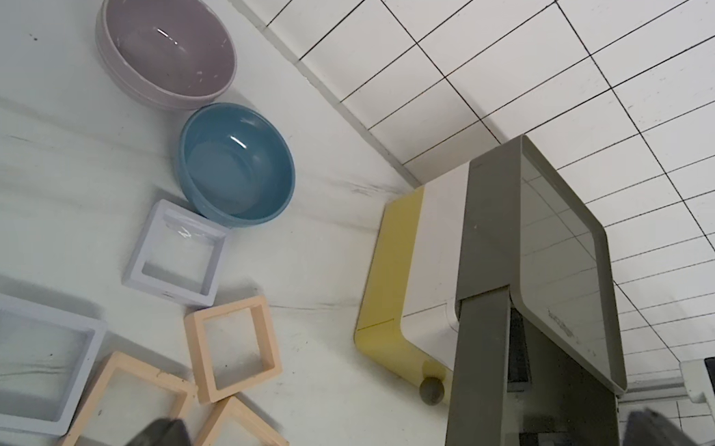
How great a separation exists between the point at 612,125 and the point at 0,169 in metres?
0.629

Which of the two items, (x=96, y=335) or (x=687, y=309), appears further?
(x=687, y=309)

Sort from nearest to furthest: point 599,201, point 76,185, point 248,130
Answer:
1. point 76,185
2. point 248,130
3. point 599,201

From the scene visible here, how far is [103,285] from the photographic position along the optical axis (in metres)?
0.382

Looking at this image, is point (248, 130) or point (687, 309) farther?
point (687, 309)

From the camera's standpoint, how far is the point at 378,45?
57.6 cm

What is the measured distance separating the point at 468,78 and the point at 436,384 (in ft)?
1.151

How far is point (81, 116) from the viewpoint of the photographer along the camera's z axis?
0.405m

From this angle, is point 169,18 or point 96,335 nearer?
point 96,335

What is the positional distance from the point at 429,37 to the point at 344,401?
0.407m

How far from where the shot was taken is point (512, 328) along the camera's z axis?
0.439 metres

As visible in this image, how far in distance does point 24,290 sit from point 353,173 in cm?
37.9

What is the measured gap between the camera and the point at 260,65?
0.564 metres

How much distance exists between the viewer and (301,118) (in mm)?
588

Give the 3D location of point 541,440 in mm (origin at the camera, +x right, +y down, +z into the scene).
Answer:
(166, 180, 422)

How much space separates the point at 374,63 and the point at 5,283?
0.439m

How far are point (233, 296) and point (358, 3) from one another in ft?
1.150

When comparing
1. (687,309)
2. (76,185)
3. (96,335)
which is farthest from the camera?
(687,309)

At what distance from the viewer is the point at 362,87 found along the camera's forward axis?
2.064 feet

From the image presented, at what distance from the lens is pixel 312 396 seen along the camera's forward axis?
48.3 centimetres

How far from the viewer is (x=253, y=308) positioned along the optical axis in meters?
0.457

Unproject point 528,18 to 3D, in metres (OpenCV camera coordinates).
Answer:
(0.199, -0.221, 0.495)

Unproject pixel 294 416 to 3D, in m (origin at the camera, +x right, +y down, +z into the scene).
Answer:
(-0.057, 0.170, 0.464)
